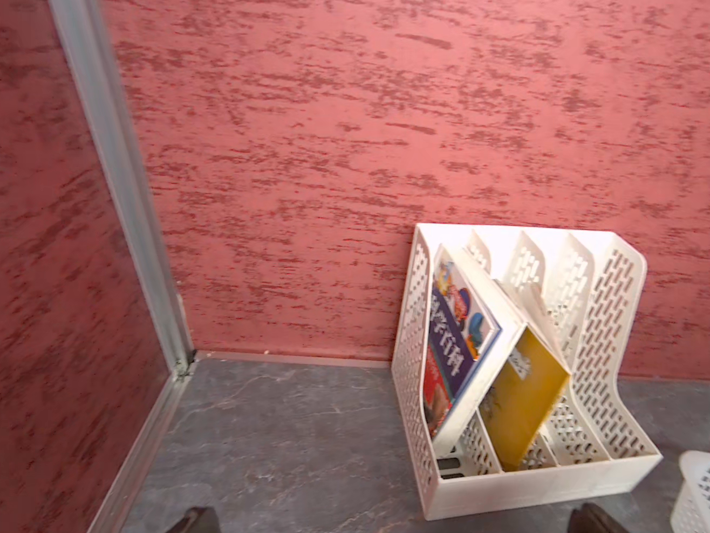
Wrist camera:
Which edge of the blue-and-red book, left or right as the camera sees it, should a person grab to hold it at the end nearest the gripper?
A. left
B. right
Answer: A. left
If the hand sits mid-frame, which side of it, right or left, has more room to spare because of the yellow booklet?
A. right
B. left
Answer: B. left
